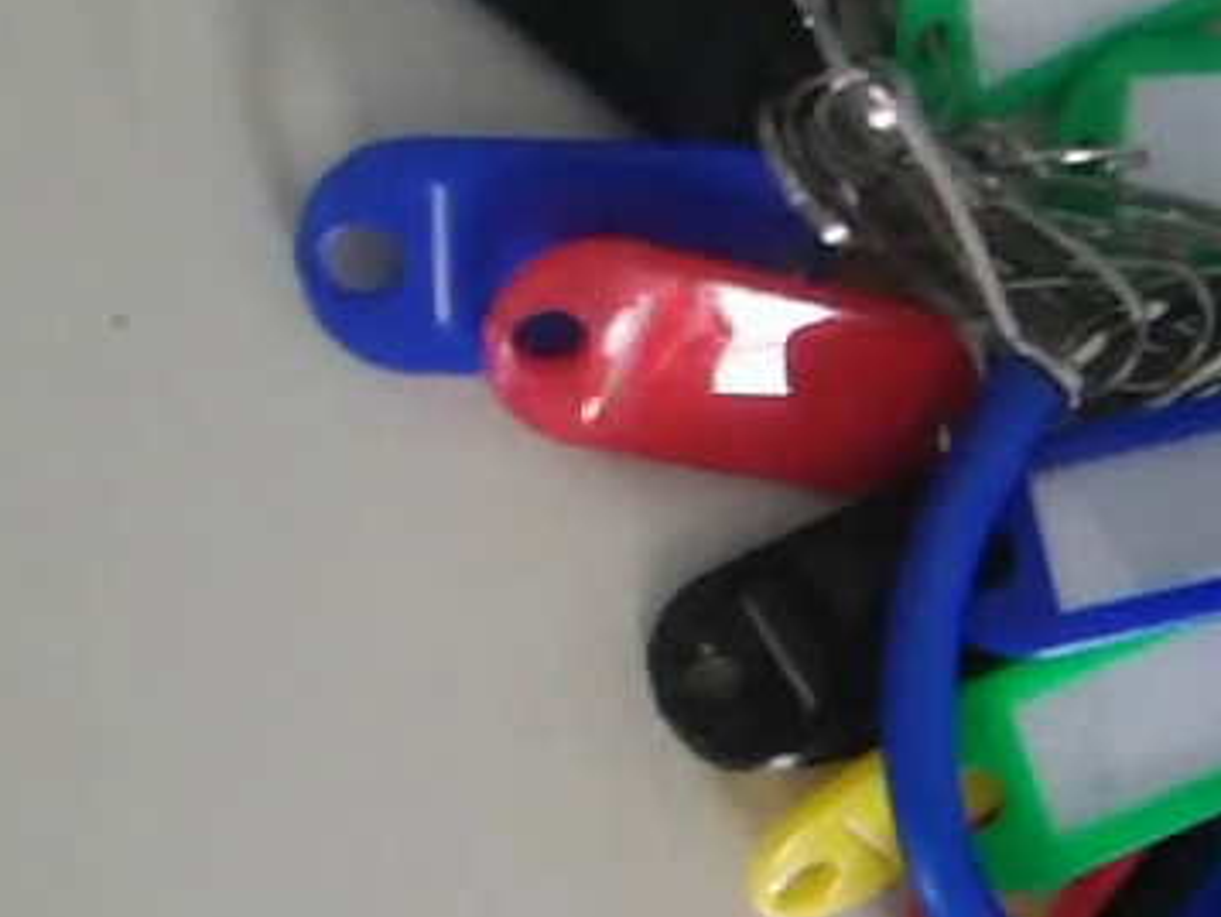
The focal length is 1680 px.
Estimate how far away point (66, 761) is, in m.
0.16
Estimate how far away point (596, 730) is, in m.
0.17
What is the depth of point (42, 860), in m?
0.16
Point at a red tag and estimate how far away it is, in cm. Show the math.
Position in the image: (637, 350)
Edges: (491, 316), (948, 420)
Span in pixels = √((948 - 491)² + (420 - 316)²) = 469 px
Real span ≈ 4.5 cm
Depth = focal length · real span / span in pixels = 1680 · 4.5 / 469 = 16.1 cm
